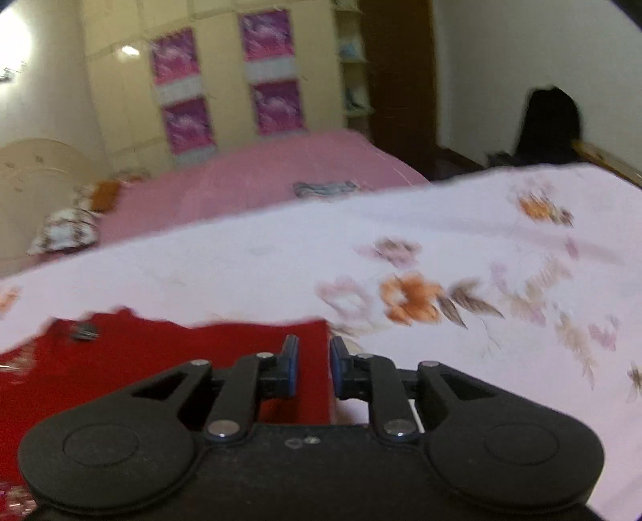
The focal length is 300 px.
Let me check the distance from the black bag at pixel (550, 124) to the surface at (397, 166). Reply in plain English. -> The distance is about 1.38 m.
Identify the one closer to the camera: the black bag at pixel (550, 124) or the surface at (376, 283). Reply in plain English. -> Pretty sure it's the surface at (376, 283).
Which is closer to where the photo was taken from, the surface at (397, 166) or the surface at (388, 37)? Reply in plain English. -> The surface at (397, 166) is closer.
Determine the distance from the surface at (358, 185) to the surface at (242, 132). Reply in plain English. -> About 1.66 m, straight-line.
